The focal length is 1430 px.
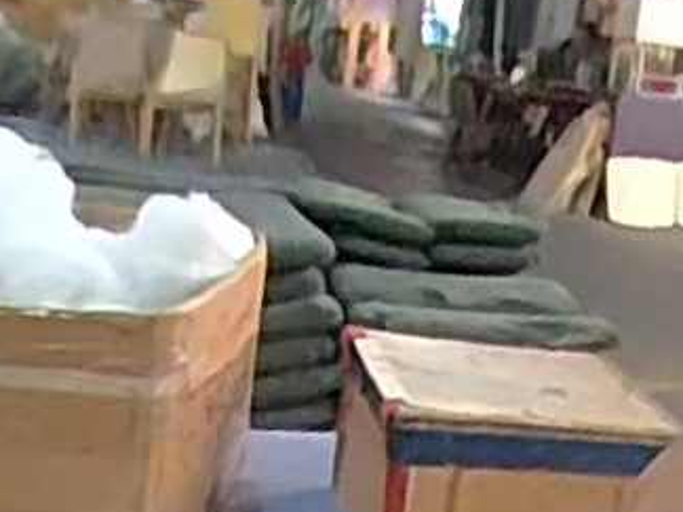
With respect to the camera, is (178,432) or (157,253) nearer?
(178,432)

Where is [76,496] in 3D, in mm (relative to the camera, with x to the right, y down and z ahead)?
(-152, 138, 825)

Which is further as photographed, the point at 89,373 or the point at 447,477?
the point at 447,477

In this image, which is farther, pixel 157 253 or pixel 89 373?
pixel 157 253

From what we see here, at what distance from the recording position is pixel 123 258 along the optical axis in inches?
37.44

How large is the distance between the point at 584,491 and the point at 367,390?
0.19 meters

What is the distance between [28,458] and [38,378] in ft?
0.18

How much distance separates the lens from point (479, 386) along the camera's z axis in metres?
1.02

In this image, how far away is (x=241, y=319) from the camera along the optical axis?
96.2cm

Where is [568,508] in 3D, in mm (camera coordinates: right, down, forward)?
(149, 166, 925)

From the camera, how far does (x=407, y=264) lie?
8.952 ft

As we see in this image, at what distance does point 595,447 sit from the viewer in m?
0.93

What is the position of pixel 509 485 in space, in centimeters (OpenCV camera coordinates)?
(10.8, 14.9, 91.5)

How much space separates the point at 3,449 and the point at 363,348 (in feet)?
0.99

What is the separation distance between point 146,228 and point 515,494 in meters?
0.30

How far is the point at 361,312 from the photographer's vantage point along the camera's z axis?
2510mm

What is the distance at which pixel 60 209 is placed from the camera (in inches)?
36.36

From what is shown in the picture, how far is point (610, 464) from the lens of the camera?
929 mm

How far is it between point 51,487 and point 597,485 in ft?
1.15

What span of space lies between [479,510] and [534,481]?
0.133ft

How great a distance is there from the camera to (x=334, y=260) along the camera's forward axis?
8.215 feet
